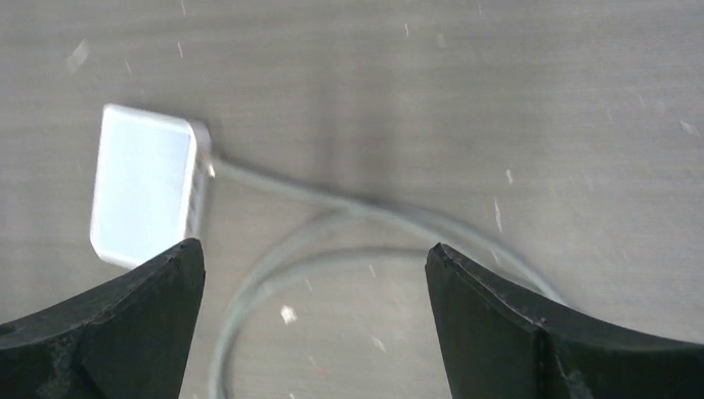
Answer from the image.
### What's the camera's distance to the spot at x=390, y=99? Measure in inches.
about 10.9 inches

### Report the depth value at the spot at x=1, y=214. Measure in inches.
about 13.2 inches

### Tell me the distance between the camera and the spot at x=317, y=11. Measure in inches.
about 10.9 inches

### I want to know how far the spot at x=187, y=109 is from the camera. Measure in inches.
about 11.7 inches

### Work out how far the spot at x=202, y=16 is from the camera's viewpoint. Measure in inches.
about 11.4 inches

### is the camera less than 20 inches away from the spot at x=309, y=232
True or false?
true

